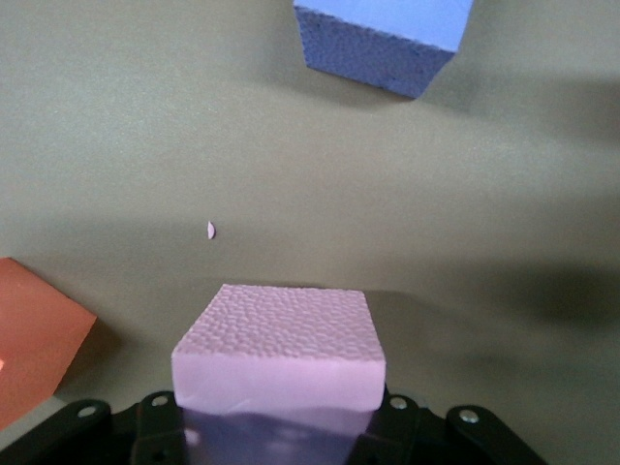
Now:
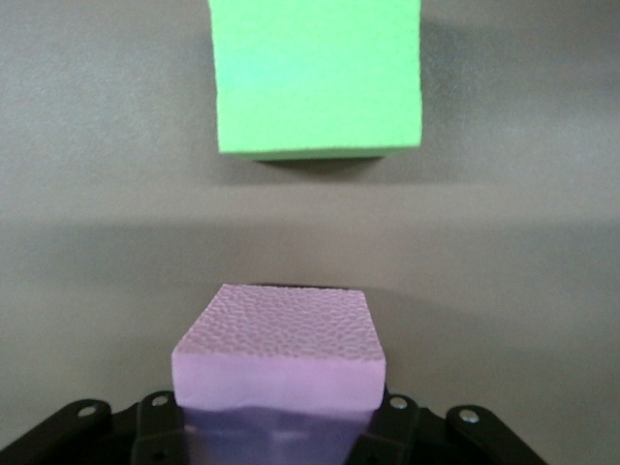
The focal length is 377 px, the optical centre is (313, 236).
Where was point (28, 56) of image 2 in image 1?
[537, 200]
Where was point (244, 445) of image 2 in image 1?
moved
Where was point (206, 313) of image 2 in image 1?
moved
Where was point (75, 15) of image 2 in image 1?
[589, 172]
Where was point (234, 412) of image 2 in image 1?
moved
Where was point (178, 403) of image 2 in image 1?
on the gripper
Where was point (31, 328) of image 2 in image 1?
hidden
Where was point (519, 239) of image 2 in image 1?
out of view
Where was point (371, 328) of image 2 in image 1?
moved
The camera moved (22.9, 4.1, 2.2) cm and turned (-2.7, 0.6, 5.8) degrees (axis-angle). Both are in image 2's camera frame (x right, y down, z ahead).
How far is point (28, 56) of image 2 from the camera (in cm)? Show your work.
Match in image 1: (537, 200)
Lens distortion: small
With the camera's turn undone = (537, 200) rotated by (2.7, -0.6, -5.8) degrees = (528, 160)
Shift in x = 528 − 28 = 500 px
Pixels from centre = 528 − 313 = 215 px
Depth = (focal length × move right − pixels from centre × move ahead) ÷ shift = (377 × 22.9 − 215 × 2.2) ÷ 500 = (8633.3 − 473) ÷ 500 = 8160.3 ÷ 500 = 16.3 cm
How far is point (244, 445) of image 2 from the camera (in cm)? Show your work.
Match in image 1: it moved, so can't triangulate
Estimated depth ≈ 10.7 cm
